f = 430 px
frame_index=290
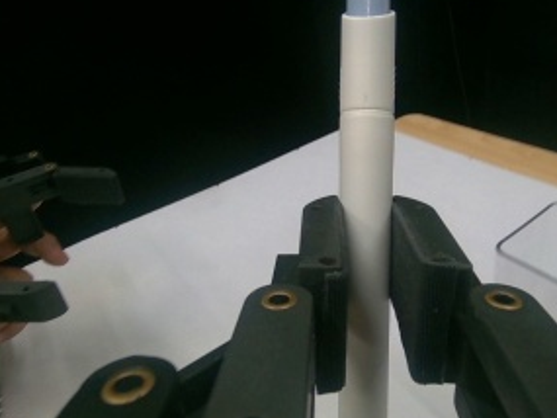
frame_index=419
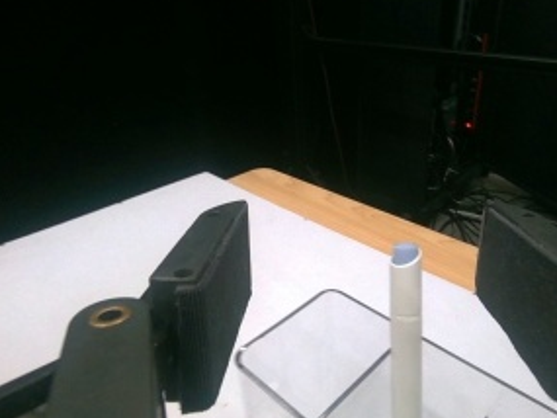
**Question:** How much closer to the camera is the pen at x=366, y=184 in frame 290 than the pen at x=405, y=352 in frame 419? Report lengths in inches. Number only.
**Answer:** 3.2

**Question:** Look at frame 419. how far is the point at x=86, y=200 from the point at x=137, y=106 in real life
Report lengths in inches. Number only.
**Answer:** 10.3

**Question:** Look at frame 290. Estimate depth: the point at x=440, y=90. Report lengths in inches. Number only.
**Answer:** 54.9

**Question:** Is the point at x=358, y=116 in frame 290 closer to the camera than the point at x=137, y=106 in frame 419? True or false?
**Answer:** true

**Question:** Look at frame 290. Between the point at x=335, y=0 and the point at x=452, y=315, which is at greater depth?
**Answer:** point at x=335, y=0

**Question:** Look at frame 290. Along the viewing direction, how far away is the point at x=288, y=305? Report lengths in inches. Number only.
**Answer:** 2.4

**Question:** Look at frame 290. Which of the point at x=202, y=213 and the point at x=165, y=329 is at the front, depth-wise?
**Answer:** point at x=165, y=329

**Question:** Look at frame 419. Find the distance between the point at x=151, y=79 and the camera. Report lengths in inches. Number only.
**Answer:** 43.5

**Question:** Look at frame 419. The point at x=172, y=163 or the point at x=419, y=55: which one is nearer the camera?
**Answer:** point at x=419, y=55

